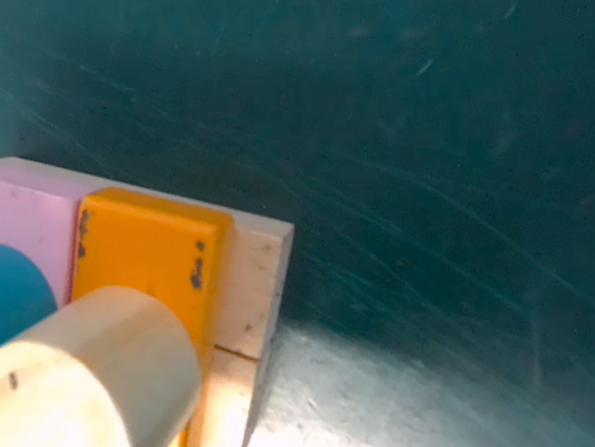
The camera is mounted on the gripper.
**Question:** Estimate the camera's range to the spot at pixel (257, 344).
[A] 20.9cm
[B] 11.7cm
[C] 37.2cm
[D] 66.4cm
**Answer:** B

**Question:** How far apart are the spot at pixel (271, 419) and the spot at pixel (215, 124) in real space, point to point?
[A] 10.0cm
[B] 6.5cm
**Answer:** B

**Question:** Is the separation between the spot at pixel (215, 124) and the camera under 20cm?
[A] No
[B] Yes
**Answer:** B

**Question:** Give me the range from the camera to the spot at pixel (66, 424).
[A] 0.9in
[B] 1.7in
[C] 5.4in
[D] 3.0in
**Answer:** D

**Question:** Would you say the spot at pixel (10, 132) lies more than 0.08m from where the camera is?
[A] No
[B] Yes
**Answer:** B

